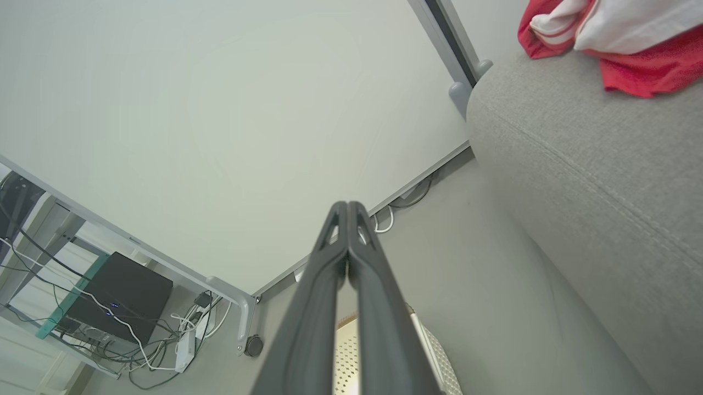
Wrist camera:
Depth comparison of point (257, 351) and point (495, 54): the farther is point (257, 351).
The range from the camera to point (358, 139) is 69.3 cm.
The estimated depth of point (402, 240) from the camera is 77.2 cm.
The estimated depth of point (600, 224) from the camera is 19.7 cm.
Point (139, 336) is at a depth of 154.0 cm.
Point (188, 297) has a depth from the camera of 160.1 cm.
